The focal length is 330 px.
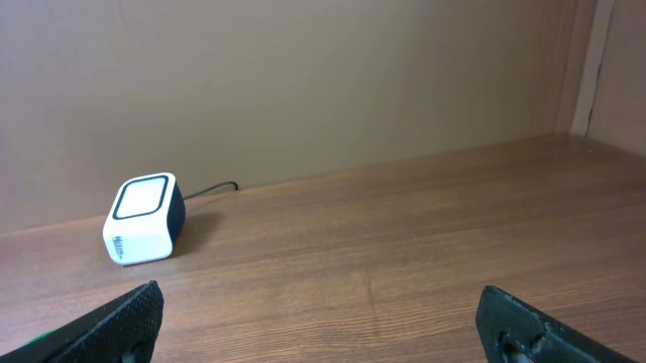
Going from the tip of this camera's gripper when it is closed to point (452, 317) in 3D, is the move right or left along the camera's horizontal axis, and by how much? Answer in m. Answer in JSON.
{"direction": "right", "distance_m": 0.122}

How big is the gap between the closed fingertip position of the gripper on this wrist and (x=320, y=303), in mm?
261

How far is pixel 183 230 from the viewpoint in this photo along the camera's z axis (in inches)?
20.57

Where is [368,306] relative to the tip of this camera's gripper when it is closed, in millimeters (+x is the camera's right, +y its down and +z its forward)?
(49, 91, 231)

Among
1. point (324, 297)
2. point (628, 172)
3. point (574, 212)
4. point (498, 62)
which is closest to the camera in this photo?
point (324, 297)

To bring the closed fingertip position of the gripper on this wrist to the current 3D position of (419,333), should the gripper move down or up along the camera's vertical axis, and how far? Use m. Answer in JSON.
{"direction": "down", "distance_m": 0.101}

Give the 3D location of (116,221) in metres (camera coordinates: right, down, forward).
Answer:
(-0.282, 0.057, 0.450)

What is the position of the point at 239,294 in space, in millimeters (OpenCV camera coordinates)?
(-91, 130, 369)

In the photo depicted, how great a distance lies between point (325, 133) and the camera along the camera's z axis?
60.1cm

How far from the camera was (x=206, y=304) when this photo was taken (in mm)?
364

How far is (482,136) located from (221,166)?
501mm

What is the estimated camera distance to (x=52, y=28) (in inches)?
19.49

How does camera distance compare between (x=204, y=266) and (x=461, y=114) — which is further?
(x=461, y=114)

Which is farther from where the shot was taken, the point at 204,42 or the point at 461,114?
the point at 461,114

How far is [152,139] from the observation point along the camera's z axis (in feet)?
1.90

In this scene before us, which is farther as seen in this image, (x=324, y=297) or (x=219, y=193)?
(x=219, y=193)

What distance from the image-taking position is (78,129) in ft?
1.84

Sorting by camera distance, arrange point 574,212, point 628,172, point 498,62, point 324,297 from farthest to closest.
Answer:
point 498,62 → point 628,172 → point 574,212 → point 324,297

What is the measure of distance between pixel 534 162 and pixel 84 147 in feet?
2.55

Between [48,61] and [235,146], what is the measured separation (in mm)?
315

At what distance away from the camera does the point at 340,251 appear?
1.354 feet

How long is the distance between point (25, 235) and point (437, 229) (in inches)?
28.47

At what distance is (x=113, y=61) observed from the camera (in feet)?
1.71

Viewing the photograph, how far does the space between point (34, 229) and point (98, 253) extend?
236 mm

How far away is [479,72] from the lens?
0.57 meters

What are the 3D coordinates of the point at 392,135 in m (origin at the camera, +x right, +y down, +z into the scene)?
(0.134, -0.083, 0.612)

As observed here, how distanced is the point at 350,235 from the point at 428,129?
291 millimetres
